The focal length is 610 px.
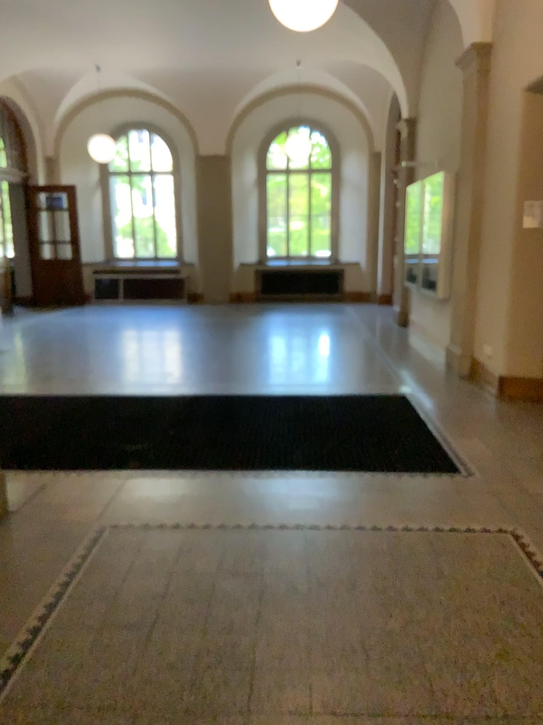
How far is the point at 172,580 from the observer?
8.75 ft

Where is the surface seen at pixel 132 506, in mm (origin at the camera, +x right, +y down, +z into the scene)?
(-760, 842, 3398)

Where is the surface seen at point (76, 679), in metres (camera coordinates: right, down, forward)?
(-0.66, 1.10, 2.08)

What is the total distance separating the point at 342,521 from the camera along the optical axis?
3.20 m

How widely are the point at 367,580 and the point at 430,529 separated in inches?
23.6

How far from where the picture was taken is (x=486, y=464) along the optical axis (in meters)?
3.96

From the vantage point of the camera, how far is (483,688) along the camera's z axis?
6.64 feet

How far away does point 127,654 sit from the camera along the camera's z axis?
220 centimetres

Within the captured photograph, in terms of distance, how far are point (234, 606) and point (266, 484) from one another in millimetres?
1233

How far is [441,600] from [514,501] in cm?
115

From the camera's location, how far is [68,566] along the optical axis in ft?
9.15

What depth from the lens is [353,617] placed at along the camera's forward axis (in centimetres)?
240

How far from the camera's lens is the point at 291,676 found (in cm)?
209

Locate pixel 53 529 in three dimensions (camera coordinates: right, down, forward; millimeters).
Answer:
(-1108, 894, 3141)

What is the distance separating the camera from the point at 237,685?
2049mm
